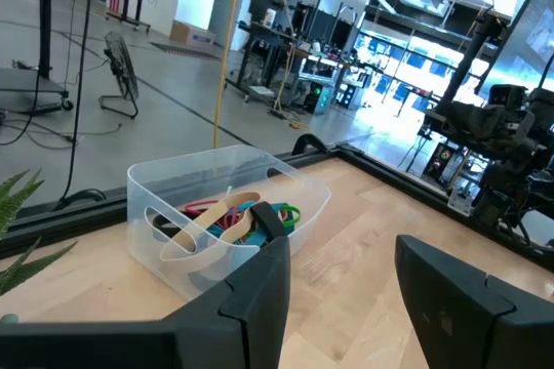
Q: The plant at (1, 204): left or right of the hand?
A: Looks like left.
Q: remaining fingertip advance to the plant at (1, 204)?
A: About 1.8 in, forward only.
